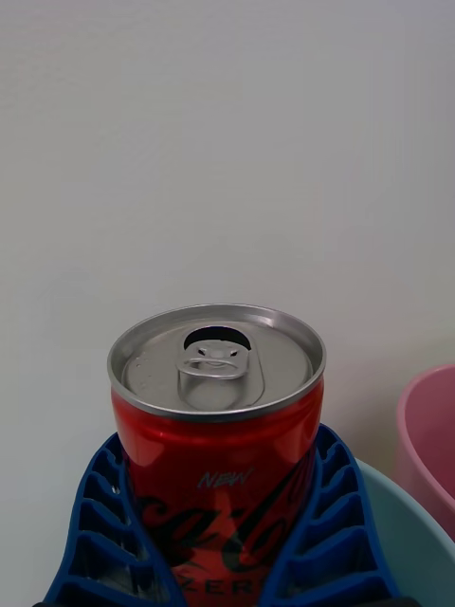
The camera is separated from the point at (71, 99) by 22.8 cm.
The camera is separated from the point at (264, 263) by 26.4 cm.
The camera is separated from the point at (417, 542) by 17.1 cm.
